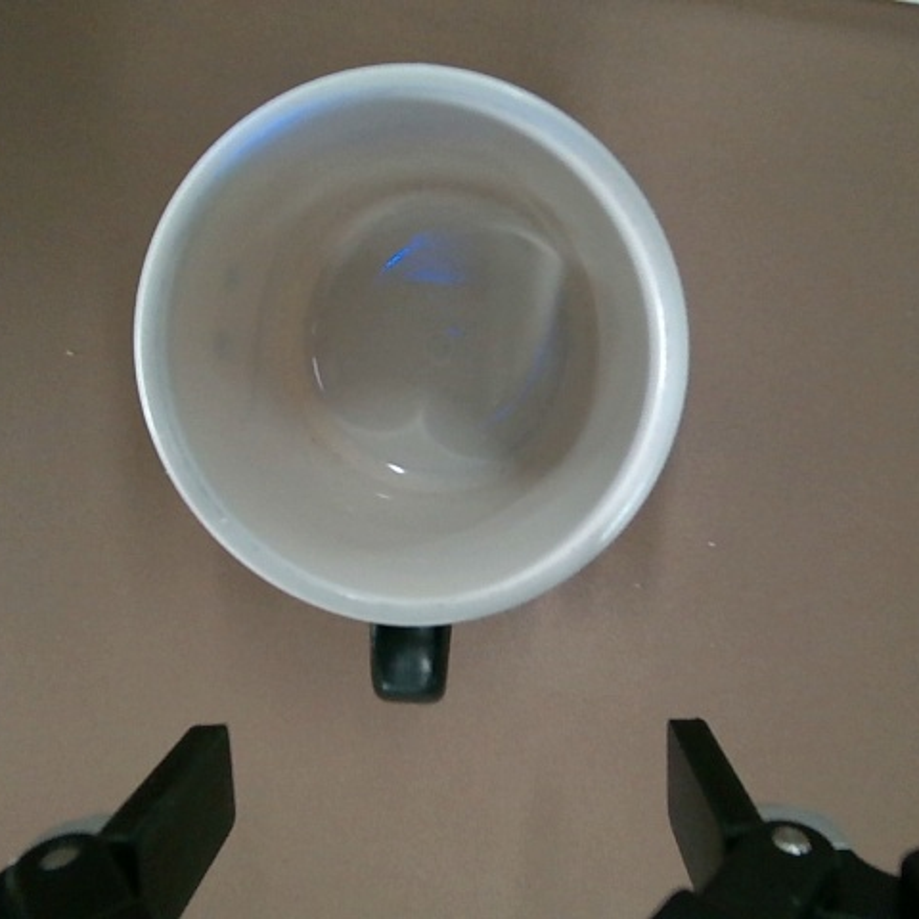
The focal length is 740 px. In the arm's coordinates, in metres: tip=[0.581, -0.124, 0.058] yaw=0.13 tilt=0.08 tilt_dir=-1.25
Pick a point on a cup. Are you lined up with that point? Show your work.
Cup: pixel (412, 316)
Where the gripper would land: (459, 616)
Error right in the image ≈ -0.010 m
Error up in the image ≈ 0.090 m
Image right, in the arm's axes = (cos(yaw), sin(yaw)) = (cos(0.13), sin(0.13)) = (0.992, 0.130)
Image up, in the arm's axes = (-sin(yaw), cos(yaw)) = (-0.130, 0.992)
Move = error right · image right + error up · image up = -0.010 · (0.992, 0.130) + 0.090 · (-0.130, 0.992) = (-0.022, 0.088) m
Goal = tip + move = (0.581, -0.124) + (-0.022, 0.088) = (0.559, -0.036) m
Distance to move = √((-0.022)² + 0.088²) = 0.091 m
Lined up (within 0.02 m)? 0.091 ≥ 0.02, so no
